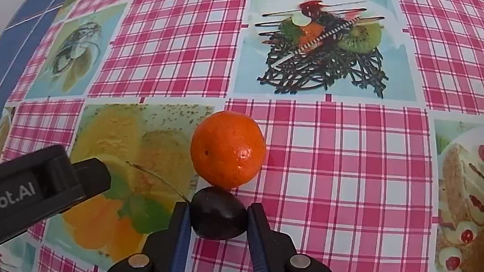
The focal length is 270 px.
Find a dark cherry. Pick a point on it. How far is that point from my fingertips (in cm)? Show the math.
Where the fingertips would meet: at (217, 213), depth ~ 12.9 cm
Dark cherry: at (220, 214), depth ~ 11.5 cm
Forward = object depth - fingertip depth = 11.5 - 12.9 = -1.4 cm
Right of the fingertips ~ 0.1 cm
Down from the fingertips ~ -0.3 cm
Straight-line distance = sqrt(forward**2 + right**2 + down**2) = sqrt((-1.4)**2 + 0.1**2 + (-0.3)**2) = 1.4 cm
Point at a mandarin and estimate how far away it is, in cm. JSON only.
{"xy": [227, 149], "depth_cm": 12.0}
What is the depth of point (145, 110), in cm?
18.2
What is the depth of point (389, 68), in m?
0.138
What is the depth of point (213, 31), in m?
0.193
